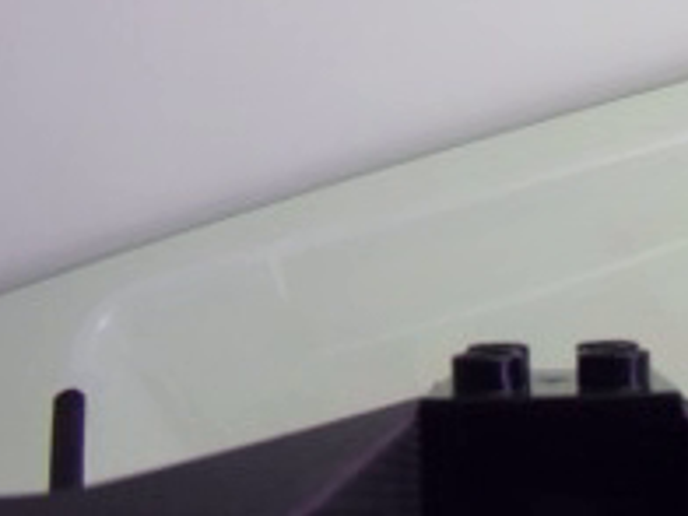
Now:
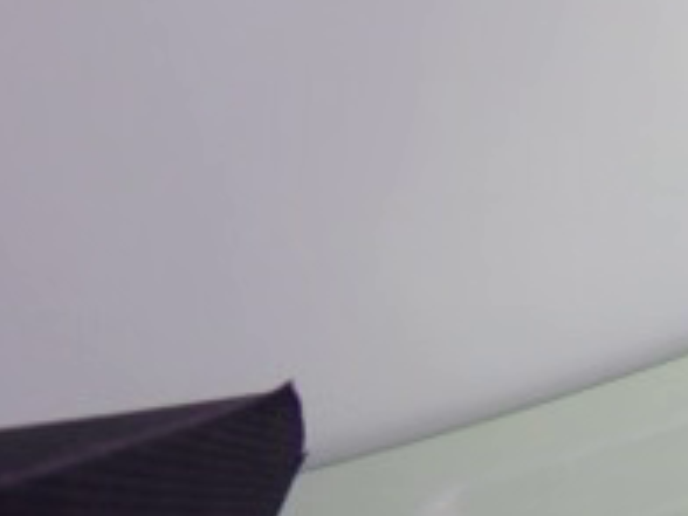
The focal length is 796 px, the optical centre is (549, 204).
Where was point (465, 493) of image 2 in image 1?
[128, 307]
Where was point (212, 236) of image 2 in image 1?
out of view
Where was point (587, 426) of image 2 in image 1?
[390, 210]
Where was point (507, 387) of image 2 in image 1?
[303, 163]
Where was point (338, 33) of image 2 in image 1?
out of view
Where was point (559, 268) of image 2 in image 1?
[360, 22]
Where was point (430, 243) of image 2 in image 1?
out of view
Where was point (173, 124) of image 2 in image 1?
out of view
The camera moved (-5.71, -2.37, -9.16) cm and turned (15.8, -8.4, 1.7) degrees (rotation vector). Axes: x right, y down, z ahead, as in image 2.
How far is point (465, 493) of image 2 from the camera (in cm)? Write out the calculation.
Match in image 1: (128, 307)
Lens distortion: too large to triangulate
Depth ≈ 31.0 cm
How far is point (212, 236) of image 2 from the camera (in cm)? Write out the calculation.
Match in image 1: out of view, so can't triangulate
Depth ≈ 53.7 cm
